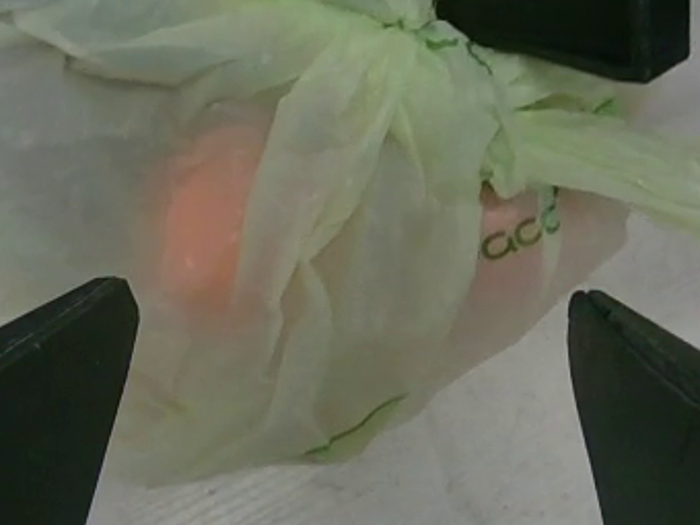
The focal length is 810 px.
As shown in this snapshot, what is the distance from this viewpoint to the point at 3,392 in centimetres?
10.3

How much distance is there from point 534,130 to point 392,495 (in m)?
0.153

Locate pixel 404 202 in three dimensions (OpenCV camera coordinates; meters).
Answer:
(0.015, -0.016, 0.217)

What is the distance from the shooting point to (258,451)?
22.3cm

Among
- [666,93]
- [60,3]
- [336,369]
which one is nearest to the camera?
[60,3]

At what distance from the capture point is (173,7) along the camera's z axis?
20.5cm

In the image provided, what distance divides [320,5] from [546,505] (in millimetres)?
215

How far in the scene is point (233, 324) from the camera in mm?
211

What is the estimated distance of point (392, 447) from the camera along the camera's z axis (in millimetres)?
309

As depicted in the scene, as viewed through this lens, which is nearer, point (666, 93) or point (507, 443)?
point (507, 443)

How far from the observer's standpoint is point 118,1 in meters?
0.202

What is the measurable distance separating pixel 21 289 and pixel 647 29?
16.3cm

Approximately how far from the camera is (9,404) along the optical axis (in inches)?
4.14

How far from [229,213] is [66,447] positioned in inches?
3.73

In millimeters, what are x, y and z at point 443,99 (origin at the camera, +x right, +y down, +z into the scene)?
(26, -45, 219)

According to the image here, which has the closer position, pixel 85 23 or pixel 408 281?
pixel 85 23

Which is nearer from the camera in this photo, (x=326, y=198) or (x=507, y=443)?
(x=326, y=198)

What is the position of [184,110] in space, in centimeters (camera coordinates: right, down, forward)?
(-4.3, -4.0, 20.9)

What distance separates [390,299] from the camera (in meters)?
0.221

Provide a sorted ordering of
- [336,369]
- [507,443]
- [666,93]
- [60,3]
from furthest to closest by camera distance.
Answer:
[666,93]
[507,443]
[336,369]
[60,3]

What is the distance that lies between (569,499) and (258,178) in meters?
0.201

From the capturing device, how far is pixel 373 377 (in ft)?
0.751

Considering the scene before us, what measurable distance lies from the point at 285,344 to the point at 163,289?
34 millimetres
